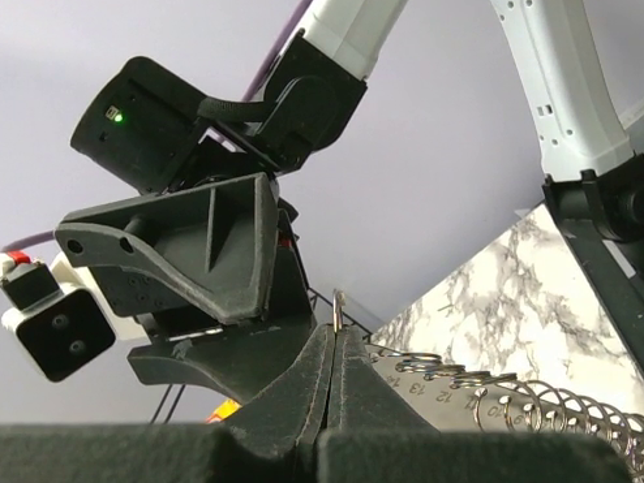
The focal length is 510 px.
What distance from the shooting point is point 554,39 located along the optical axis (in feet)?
1.31

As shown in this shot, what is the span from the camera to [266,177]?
0.23m

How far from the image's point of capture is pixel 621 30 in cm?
65.2

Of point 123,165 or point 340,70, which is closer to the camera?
point 123,165

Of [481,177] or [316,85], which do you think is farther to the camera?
[481,177]

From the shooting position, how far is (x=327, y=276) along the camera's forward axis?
0.90 meters

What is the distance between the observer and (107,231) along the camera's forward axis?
0.23 metres

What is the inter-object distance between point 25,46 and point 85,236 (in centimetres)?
65.7

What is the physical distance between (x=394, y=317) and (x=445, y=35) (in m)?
0.48

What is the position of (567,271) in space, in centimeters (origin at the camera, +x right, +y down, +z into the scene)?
(30.1, 3.6, 60.2)

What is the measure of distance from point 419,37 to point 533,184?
28.4 centimetres

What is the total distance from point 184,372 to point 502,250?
0.59m

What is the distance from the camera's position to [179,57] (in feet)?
2.41

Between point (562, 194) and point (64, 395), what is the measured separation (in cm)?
79.2

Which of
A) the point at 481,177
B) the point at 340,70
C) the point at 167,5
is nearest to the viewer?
the point at 340,70

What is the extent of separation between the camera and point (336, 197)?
0.82 meters

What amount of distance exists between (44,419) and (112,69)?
532 millimetres

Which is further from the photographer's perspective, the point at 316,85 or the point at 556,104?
the point at 556,104

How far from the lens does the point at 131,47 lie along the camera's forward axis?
73.4 centimetres

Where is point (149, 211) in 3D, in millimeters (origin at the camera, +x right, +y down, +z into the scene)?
(-77, -13, 237)

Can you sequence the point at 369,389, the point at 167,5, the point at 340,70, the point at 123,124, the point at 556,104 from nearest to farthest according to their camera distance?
1. the point at 369,389
2. the point at 123,124
3. the point at 340,70
4. the point at 556,104
5. the point at 167,5

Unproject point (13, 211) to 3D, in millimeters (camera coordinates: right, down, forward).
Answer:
(-514, -49, 893)

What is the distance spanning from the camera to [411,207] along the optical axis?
81.6 cm
